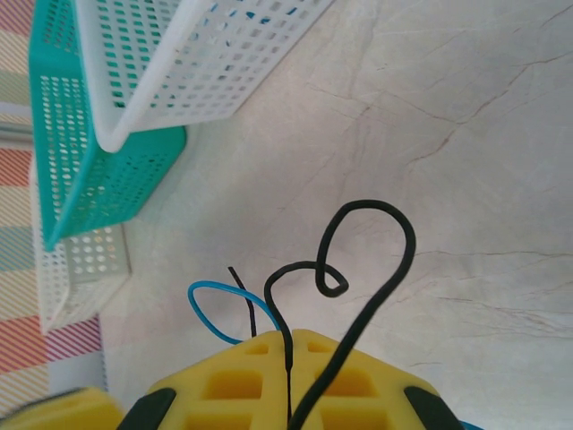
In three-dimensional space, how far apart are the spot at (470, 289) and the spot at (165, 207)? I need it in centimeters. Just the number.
34.6
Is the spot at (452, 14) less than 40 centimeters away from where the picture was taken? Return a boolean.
True
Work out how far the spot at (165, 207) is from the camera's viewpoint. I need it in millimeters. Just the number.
422
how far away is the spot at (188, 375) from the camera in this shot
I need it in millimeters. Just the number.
68
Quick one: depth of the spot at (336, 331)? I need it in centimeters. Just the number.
23.2
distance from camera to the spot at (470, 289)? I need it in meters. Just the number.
0.170
